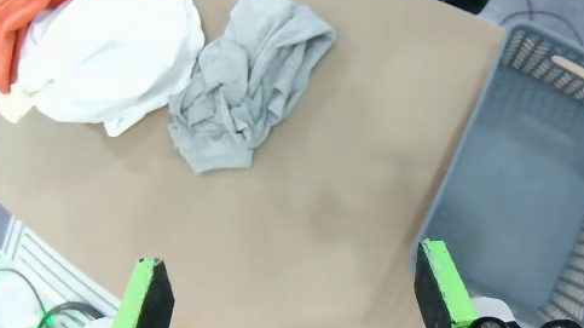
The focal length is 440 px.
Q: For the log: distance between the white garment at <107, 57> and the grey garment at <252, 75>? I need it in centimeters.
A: 19.2 cm.
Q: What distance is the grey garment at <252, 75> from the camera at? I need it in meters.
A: 0.557 m.
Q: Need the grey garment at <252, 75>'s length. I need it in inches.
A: 10.4 in.
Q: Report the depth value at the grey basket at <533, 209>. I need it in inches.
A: 20.6 in.
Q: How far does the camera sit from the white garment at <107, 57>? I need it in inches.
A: 20.3 in.
